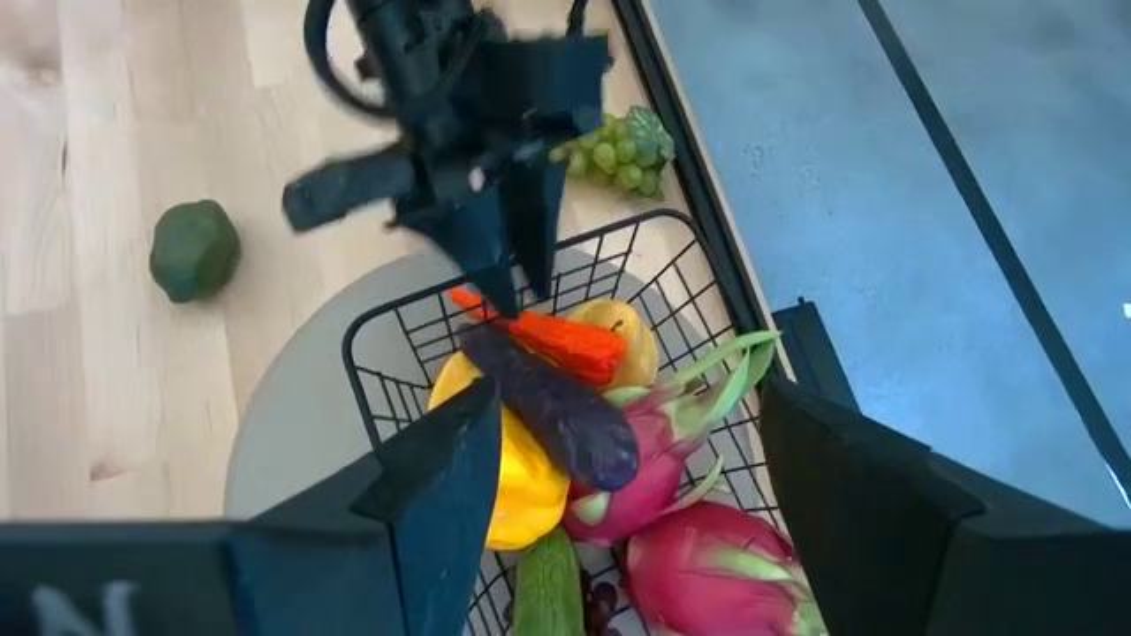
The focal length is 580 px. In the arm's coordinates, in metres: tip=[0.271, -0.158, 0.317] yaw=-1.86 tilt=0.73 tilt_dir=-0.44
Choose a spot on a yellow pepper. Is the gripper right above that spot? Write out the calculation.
Yellow pepper: pixel (532, 493)
Spot straight below the gripper: (527, 486)
Gap right in the picture ≈ 0.003 m
Gap up in the picture ≈ -0.003 m
Picture right, in the arm's axes = (cos(yaw), sin(yaw)) = (cos(-1.86), sin(-1.86)) = (-0.285, -0.958)
Picture up, in the arm's axes = (-sin(yaw), cos(yaw)) = (0.958, -0.285)
Move = gap right * picture right + gap up * picture up = 0.003 * (-0.285, -0.958) + (-0.003) * (0.958, -0.285) = (-0.004, -0.002) m
Goal = tip + move = (0.271, -0.158) + (-0.004, -0.002) = (0.267, -0.160) m
Distance to move = sqrt((-0.004)^2 + (-0.002)^2) = 0.004 m
Lined up (within 0.02 m)? 0.004 < 0.02, so yes
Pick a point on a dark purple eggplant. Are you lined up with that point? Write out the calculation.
Dark purple eggplant: pixel (578, 426)
Spot straight below the gripper: (527, 486)
Gap right in the picture ≈ 0.024 m
Gap up in the picture ≈ 0.028 m
Picture right, in the arm's axes = (cos(yaw), sin(yaw)) = (cos(-1.86), sin(-1.86)) = (-0.285, -0.958)
Picture up, in the arm's axes = (-sin(yaw), cos(yaw)) = (0.958, -0.285)
Move = gap right * picture right + gap up * picture up = 0.024 * (-0.285, -0.958) + 0.028 * (0.958, -0.285) = (0.020, -0.031) m
Goal = tip + move = (0.271, -0.158) + (0.020, -0.031) = (0.291, -0.189) m
Distance to move = sqrt(0.020^2 + (-0.031)^2) = 0.037 m
Lined up (within 0.02 m)? 0.037 >= 0.02, so no
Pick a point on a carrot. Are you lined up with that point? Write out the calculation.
Carrot: pixel (584, 347)
Spot straight below the gripper: (527, 486)
Gap right in the picture ≈ 0.034 m
Gap up in the picture ≈ 0.084 m
Picture right, in the arm's axes = (cos(yaw), sin(yaw)) = (cos(-1.86), sin(-1.86)) = (-0.285, -0.958)
Picture up, in the arm's axes = (-sin(yaw), cos(yaw)) = (0.958, -0.285)
Move = gap right * picture right + gap up * picture up = 0.034 * (-0.285, -0.958) + 0.084 * (0.958, -0.285) = (0.071, -0.057) m
Goal = tip + move = (0.271, -0.158) + (0.071, -0.057) = (0.342, -0.215) m
Distance to move = sqrt(0.071^2 + (-0.057)^2) = 0.091 m
Lined up (within 0.02 m)? 0.091 >= 0.02, so no
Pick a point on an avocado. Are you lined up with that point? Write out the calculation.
Avocado: pixel (195, 257)
Spot straight below the gripper: (527, 486)
Gap right in the picture ≈ -0.229 m
Gap up in the picture ≈ 0.155 m
Picture right, in the arm's axes = (cos(yaw), sin(yaw)) = (cos(-1.86), sin(-1.86)) = (-0.285, -0.958)
Picture up, in the arm's axes = (-sin(yaw), cos(yaw)) = (0.958, -0.285)
Move = gap right * picture right + gap up * picture up = -0.229 * (-0.285, -0.958) + 0.155 * (0.958, -0.285) = (0.214, 0.175) m
Goal = tip + move = (0.271, -0.158) + (0.214, 0.175) = (0.485, 0.017) m
Distance to move = sqrt(0.214^2 + 0.175^2) = 0.276 m
Lined up (within 0.02 m)? 0.276 >= 0.02, so no
